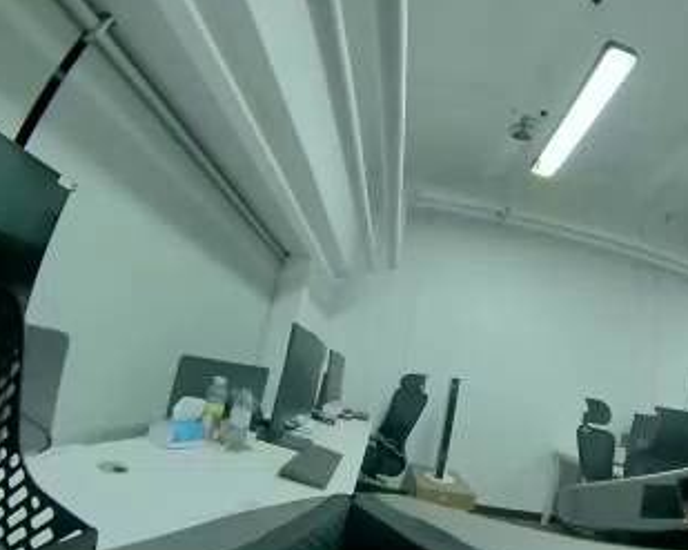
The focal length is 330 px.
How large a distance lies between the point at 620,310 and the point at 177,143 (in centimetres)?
388.5

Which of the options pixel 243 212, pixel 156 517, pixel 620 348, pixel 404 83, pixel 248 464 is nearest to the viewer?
pixel 156 517

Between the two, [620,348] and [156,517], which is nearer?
[156,517]

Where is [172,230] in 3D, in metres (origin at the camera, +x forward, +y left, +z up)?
(1.200, 0.641, 0.180)

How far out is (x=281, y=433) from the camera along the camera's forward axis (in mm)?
1214

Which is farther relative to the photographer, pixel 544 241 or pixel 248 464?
pixel 544 241

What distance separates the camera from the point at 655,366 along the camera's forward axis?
2592mm

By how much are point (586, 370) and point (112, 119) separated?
3.745 metres

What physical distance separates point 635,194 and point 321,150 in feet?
10.262

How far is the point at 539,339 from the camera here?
9.354 ft

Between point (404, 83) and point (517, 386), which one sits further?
point (517, 386)

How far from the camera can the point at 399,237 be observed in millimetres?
2355

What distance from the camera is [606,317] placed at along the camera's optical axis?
2.833 meters

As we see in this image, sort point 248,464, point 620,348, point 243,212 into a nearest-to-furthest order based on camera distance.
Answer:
point 248,464 < point 243,212 < point 620,348

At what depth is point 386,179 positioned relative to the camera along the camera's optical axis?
166.6cm

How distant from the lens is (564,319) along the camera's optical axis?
2882mm

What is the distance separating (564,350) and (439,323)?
4.094ft

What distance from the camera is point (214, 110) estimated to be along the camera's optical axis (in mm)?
1070

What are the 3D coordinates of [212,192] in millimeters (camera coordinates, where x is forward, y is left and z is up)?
(1432, 572, 371)

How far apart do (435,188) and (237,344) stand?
236.4 centimetres

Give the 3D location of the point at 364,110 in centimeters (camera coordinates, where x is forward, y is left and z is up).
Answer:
(256.6, -15.2, 129.9)

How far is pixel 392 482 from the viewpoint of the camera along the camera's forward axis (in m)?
2.486

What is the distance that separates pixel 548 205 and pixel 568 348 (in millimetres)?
1466
